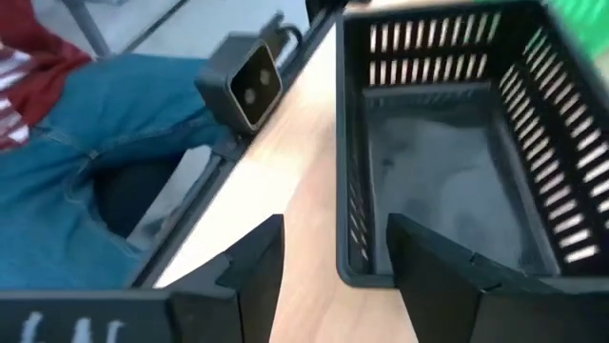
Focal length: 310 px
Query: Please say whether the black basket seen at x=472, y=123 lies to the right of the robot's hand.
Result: Yes
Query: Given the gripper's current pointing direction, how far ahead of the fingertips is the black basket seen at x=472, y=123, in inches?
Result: 3.7 in more.
